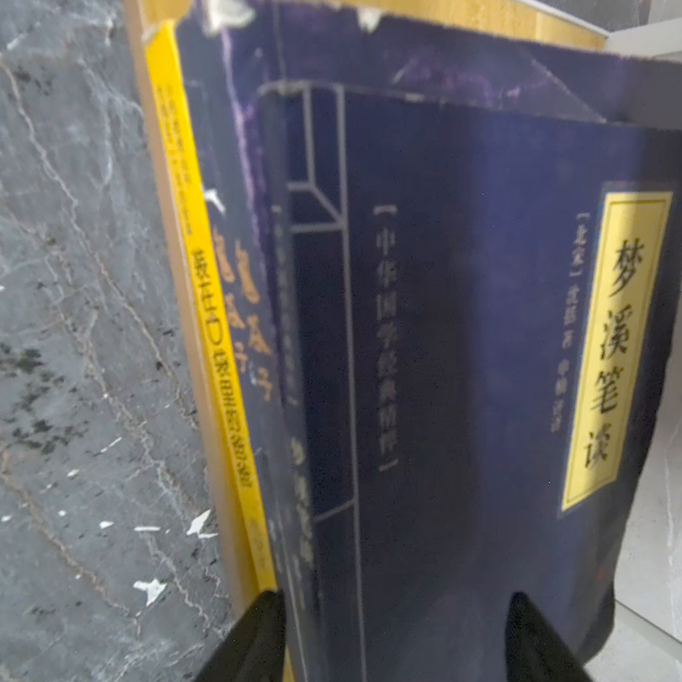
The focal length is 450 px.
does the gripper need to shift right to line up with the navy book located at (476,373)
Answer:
Yes
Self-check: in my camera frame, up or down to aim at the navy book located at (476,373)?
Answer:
Up
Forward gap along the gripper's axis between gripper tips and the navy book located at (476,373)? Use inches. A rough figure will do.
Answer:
1 inch
